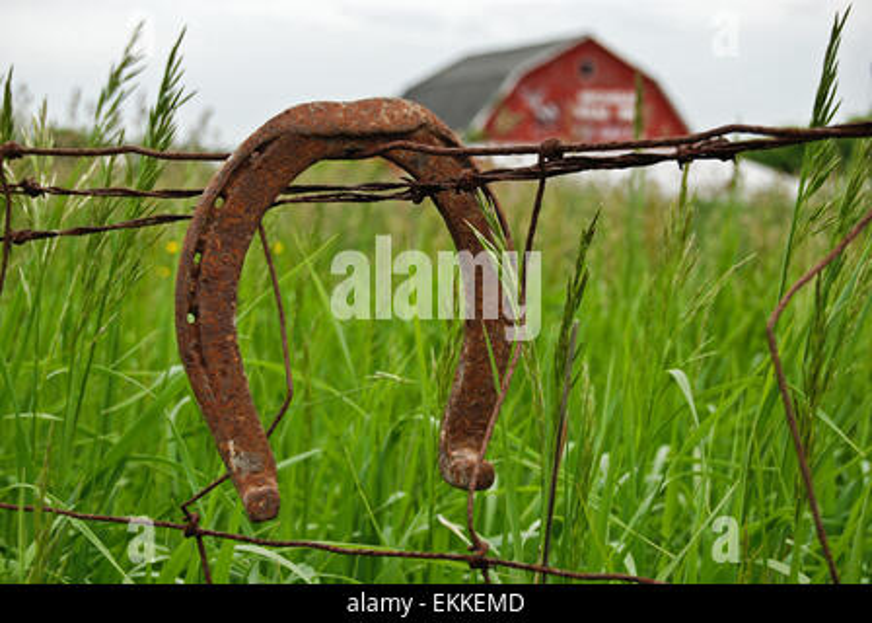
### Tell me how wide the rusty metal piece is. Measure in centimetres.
12.1 centimeters

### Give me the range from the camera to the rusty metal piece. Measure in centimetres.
52.6 centimeters

